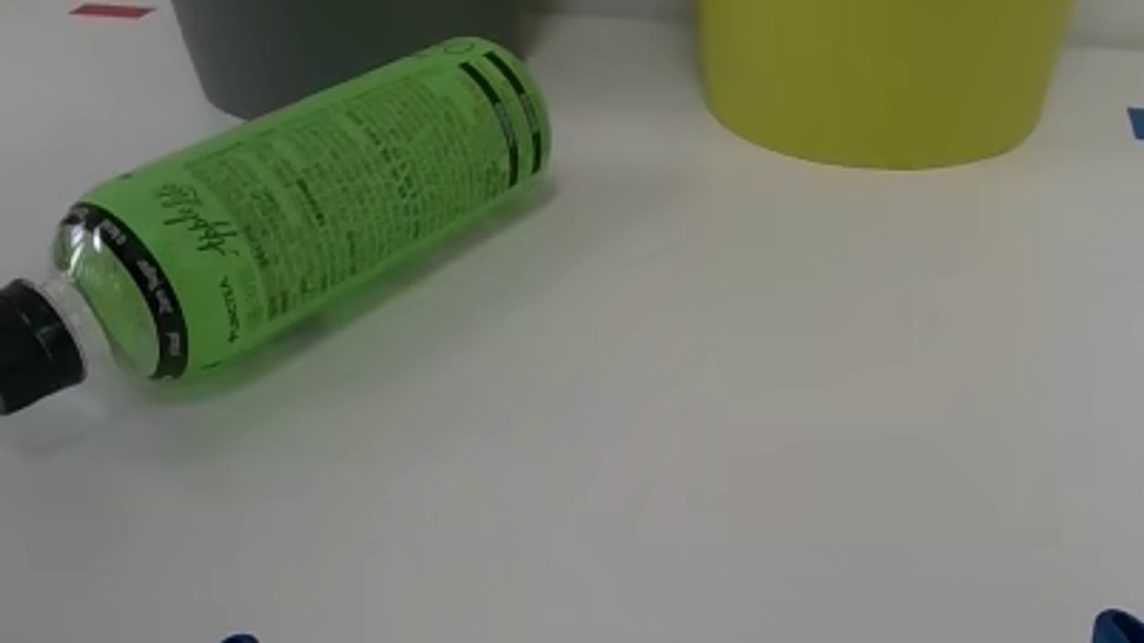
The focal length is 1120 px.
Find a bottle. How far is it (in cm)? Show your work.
Pixel: (206, 257)
Endpoints: (221, 133), (299, 320)
Size in the image = sqrt((299 - 221)^2 + (320 - 133)^2) = 203 px
Actual size: about 6.1 cm
Depth = focal length * actual size / size in the image = 1120 * 6.1 / 203 = 33.7 cm
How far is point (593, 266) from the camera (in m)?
0.401
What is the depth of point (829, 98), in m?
0.452
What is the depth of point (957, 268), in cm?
40.0
